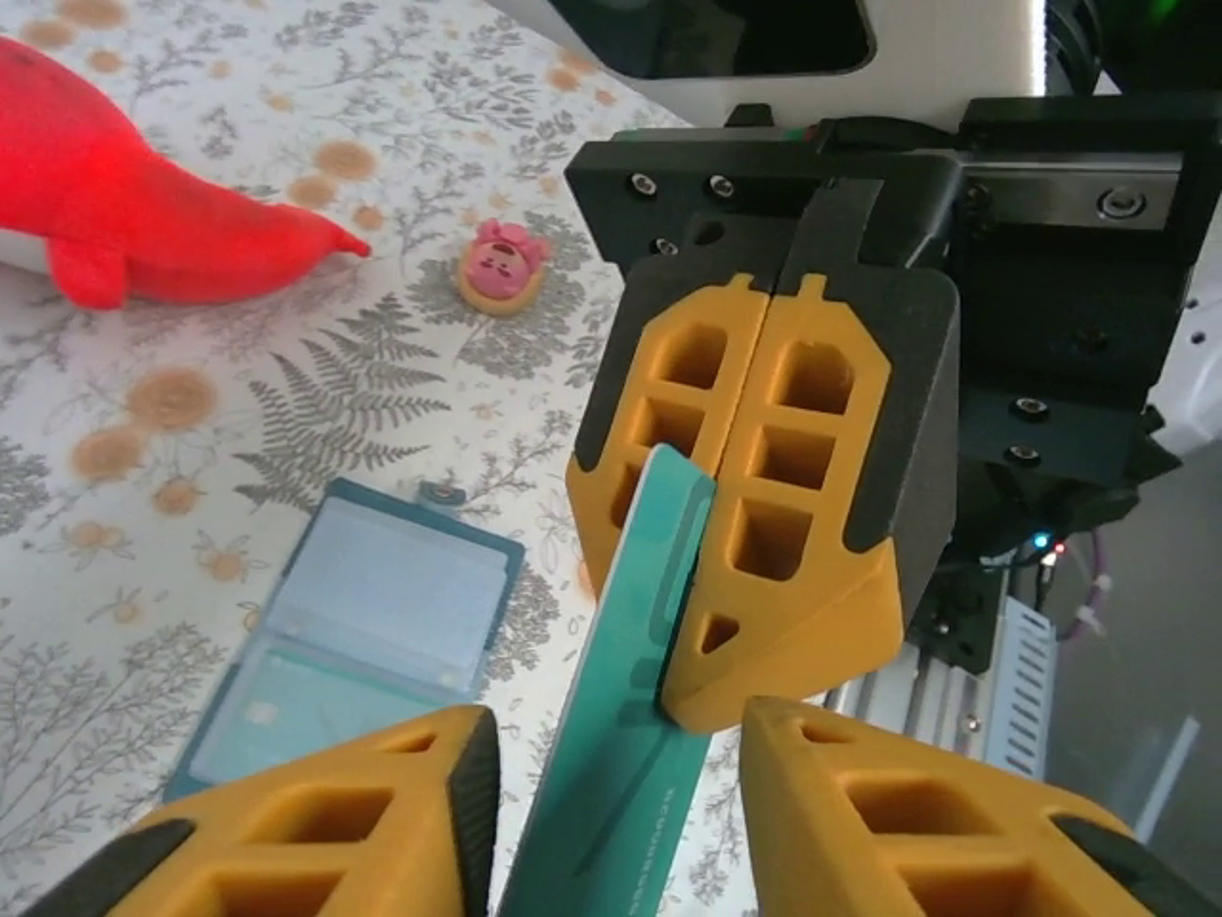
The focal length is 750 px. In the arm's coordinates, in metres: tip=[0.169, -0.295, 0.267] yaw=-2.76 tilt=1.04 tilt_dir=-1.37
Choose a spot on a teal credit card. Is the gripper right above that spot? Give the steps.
Teal credit card: at (632, 650)
Going straight down, the gripper lands at: (611, 744)
Gap right in the picture ≈ 0.002 m
Gap up in the picture ≈ 0.011 m
Picture right, in the arm's axes = (cos(yaw), sin(yaw)) = (cos(-2.76), sin(-2.76)) = (-0.928, -0.372)
Picture up, in the arm's axes = (-sin(yaw), cos(yaw)) = (0.372, -0.928)
Move = gap right · picture right + gap up · picture up = 0.002 · (-0.928, -0.372) + 0.011 · (0.372, -0.928) = (0.002, -0.011) m
Goal = tip + move = (0.169, -0.295) + (0.002, -0.011) = (0.171, -0.306) m
Distance to move = √(0.002² + (-0.011)²) = 0.011 m
Lined up (within 0.02 m)? 0.011 < 0.02, so yes
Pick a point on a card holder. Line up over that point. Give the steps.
Card holder: at (363, 612)
Going straight down, the gripper lands at: (611, 744)
Gap right in the picture ≈ -0.045 m
Gap up in the picture ≈ 0.106 m
Picture right, in the arm's axes = (cos(yaw), sin(yaw)) = (cos(-2.76), sin(-2.76)) = (-0.928, -0.372)
Picture up, in the arm's axes = (-sin(yaw), cos(yaw)) = (0.372, -0.928)
Move = gap right · picture right + gap up · picture up = -0.045 · (-0.928, -0.372) + 0.106 · (0.372, -0.928) = (0.081, -0.082) m
Goal = tip + move = (0.169, -0.295) + (0.081, -0.082) = (0.250, -0.377) m
Distance to move = √(0.081² + (-0.082)²) = 0.115 m
Lined up before the move (within 0.02 m)? 0.115 ≥ 0.02, so no
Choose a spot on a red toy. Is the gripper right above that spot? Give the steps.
Red toy: at (134, 182)
Going straight down, the gripper lands at: (611, 744)
Gap right in the picture ≈ -0.183 m
Gap up in the picture ≈ 0.285 m
Picture right, in the arm's axes = (cos(yaw), sin(yaw)) = (cos(-2.76), sin(-2.76)) = (-0.928, -0.372)
Picture up, in the arm's axes = (-sin(yaw), cos(yaw)) = (0.372, -0.928)
Move = gap right · picture right + gap up · picture up = -0.183 · (-0.928, -0.372) + 0.285 · (0.372, -0.928) = (0.276, -0.196) m
Goal = tip + move = (0.169, -0.295) + (0.276, -0.196) = (0.445, -0.491) m
Distance to move = √(0.276² + (-0.196)²) = 0.339 m
Lined up (within 0.02 m)? 0.339 ≥ 0.02, so no
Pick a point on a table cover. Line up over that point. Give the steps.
Table cover: at (287, 411)
Going straight down, the gripper lands at: (611, 744)
Gap right in the picture ≈ -0.102 m
Gap up in the picture ≈ 0.215 m
Picture right, in the arm's axes = (cos(yaw), sin(yaw)) = (cos(-2.76), sin(-2.76)) = (-0.928, -0.372)
Picture up, in the arm's axes = (-sin(yaw), cos(yaw)) = (0.372, -0.928)
Move = gap right · picture right + gap up · picture up = -0.102 · (-0.928, -0.372) + 0.215 · (0.372, -0.928) = (0.175, -0.162) m
Goal = tip + move = (0.169, -0.295) + (0.175, -0.162) = (0.344, -0.457) m
Distance to move = √(0.175² + (-0.162)²) = 0.238 m
Lined up before the move (within 0.02 m)? 0.238 ≥ 0.02, so no
